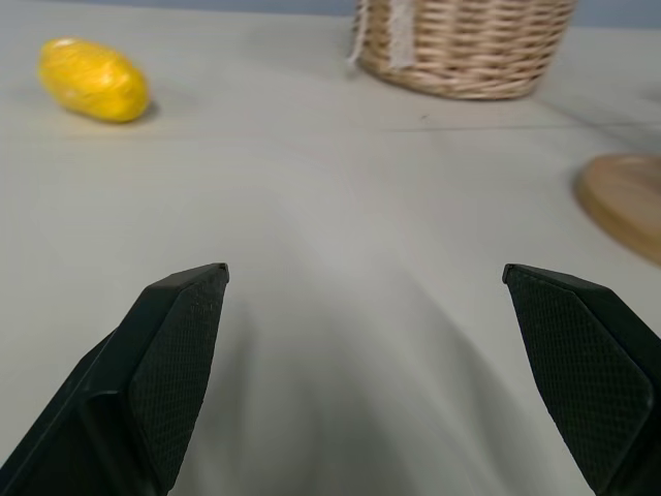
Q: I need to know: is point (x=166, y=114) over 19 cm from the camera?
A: yes
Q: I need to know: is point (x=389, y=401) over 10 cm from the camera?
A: yes
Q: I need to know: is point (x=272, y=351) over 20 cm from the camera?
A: no
